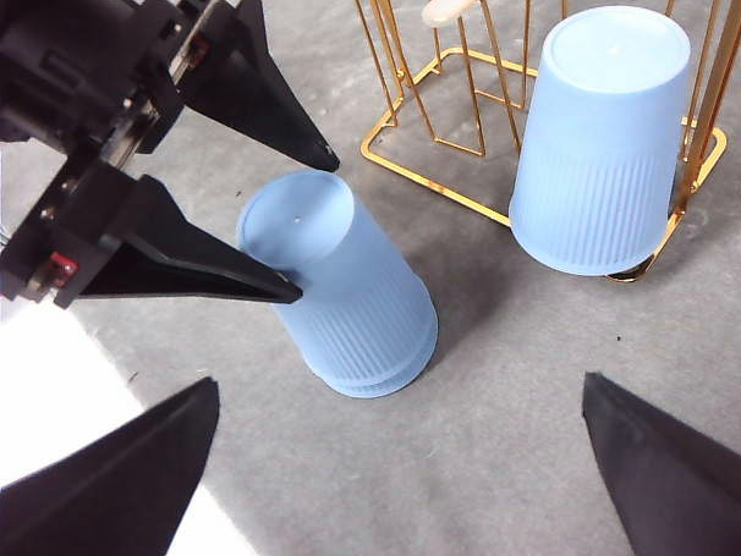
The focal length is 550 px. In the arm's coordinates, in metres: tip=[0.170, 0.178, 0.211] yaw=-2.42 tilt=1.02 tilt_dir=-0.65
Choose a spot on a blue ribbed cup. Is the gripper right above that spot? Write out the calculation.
Blue ribbed cup: pixel (362, 323)
Where the gripper would land: (515, 538)
Offset right in the picture ≈ -0.053 m
Offset up in the picture ≈ 0.082 m
Picture right, in the arm's axes = (cos(yaw), sin(yaw)) = (cos(-2.42), sin(-2.42)) = (-0.751, -0.661)
Picture up, in the arm's axes = (-sin(yaw), cos(yaw)) = (0.661, -0.751)
Move = offset right × picture right + offset up × picture up = -0.053 × (-0.751, -0.661) + 0.082 × (0.661, -0.751) = (0.094, -0.027) m
Goal = tip + move = (0.170, 0.178) + (0.094, -0.027) = (0.264, 0.151) m
Distance to move = √(0.094² + (-0.027)²) = 0.098 m
Lined up (within 0.02 m)? 0.098 ≥ 0.02, so no
